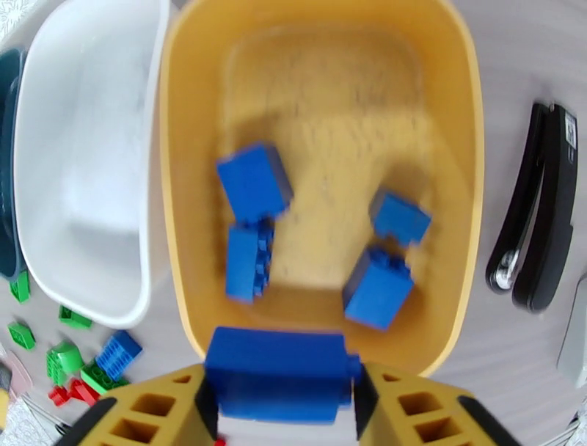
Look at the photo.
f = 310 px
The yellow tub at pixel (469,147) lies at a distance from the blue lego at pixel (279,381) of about 5.3 in.
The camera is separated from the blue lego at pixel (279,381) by 3.0 in.
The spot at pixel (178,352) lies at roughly 10.3 in from the camera.
